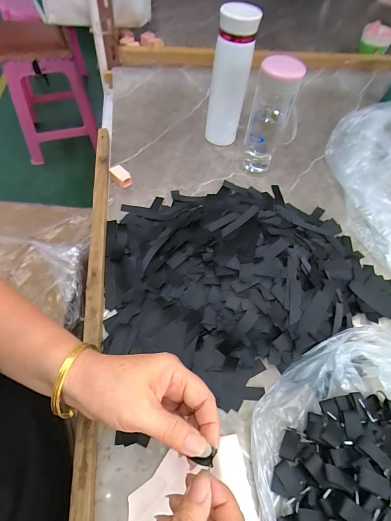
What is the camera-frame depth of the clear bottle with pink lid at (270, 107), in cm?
51.2
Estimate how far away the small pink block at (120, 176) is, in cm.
52.7
